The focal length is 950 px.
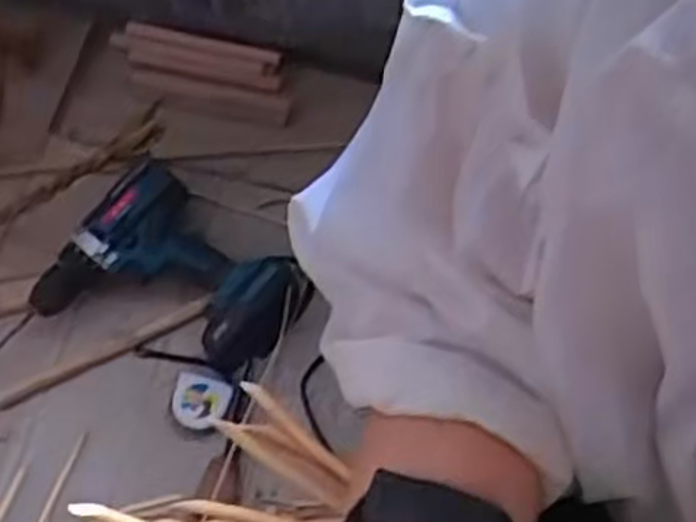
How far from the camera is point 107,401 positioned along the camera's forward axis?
89.1 cm

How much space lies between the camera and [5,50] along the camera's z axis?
3.086ft

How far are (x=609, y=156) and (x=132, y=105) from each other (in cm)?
77.7

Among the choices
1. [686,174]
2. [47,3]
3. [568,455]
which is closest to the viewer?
[686,174]

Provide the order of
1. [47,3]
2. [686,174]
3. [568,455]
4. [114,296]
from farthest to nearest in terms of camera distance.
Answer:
[47,3] > [114,296] > [568,455] > [686,174]

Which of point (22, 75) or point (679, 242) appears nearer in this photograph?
point (679, 242)

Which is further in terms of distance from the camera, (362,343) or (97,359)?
(97,359)

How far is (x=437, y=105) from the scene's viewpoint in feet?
1.034

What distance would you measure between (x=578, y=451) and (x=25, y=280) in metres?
0.690

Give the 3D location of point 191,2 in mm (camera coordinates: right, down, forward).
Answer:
(-152, -251, 921)

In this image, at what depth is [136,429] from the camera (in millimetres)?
884

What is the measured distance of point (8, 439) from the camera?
883 mm

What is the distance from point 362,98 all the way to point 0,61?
362 mm

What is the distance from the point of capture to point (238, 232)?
935 millimetres

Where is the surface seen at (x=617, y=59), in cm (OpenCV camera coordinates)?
(6.4, -4.8, 22.5)

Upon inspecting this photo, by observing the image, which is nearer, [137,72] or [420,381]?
[420,381]

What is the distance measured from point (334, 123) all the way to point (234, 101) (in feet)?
0.344

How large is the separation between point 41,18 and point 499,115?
0.793m

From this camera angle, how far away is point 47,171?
37.80 inches

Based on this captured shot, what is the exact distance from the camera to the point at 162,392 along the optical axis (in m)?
0.891

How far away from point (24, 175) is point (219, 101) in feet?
0.694

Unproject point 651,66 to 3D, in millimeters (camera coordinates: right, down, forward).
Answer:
(71, -45, 221)

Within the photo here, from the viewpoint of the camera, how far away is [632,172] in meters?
0.258
